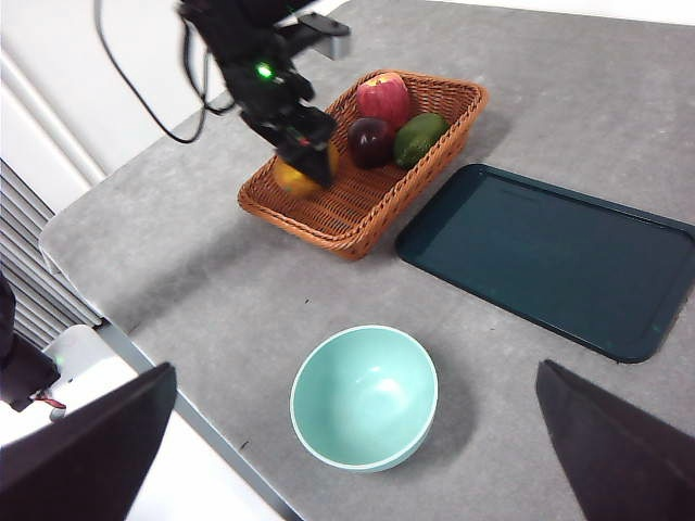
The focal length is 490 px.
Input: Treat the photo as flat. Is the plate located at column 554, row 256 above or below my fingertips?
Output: above
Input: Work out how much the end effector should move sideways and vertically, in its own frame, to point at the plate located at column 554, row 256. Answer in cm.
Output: 19.4 to the right / 10.0 down
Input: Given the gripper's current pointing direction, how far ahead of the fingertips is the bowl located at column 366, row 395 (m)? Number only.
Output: 0.258
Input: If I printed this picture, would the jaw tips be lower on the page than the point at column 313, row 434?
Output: no
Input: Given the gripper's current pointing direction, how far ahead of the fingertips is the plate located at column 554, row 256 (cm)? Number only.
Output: 34.6
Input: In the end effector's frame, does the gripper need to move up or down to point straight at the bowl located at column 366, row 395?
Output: down
